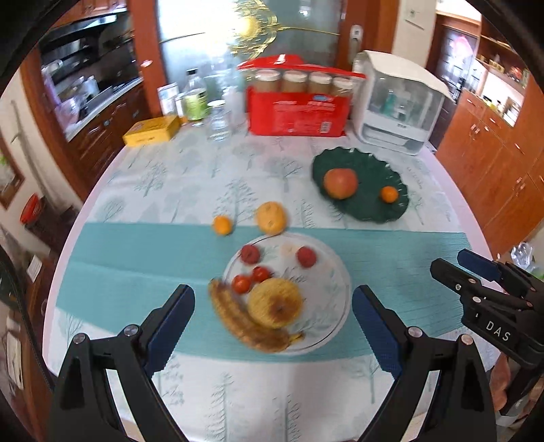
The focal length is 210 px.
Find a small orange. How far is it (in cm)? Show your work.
Location: (222, 225)
Edge pixels: (211, 225), (233, 225)
Apparent span = 233 − 211 = 22 px
Actual span ≈ 3.7 cm
Distance from the camera = focal length × actual span / apparent span = 210 × 3.7 / 22 = 35.3 cm
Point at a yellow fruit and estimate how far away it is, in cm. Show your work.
Location: (270, 217)
Edge pixels: (264, 202), (279, 233)
Apparent span = √((279 − 264)² + (233 − 202)²) = 34 px
Actual span ≈ 5.5 cm
Distance from the camera = focal length × actual span / apparent span = 210 × 5.5 / 34 = 34.0 cm
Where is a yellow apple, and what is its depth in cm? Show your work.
Location: (274, 302)
Edge pixels: (247, 296), (302, 309)
Apparent span = √((302 − 247)² + (309 − 296)²) = 57 px
Actual span ≈ 7.1 cm
Distance from the camera = focal length × actual span / apparent span = 210 × 7.1 / 57 = 26.2 cm
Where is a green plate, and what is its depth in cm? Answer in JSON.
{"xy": [366, 207], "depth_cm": 39.6}
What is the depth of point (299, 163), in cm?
48.0
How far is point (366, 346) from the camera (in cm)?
25.3
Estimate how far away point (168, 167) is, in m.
0.47
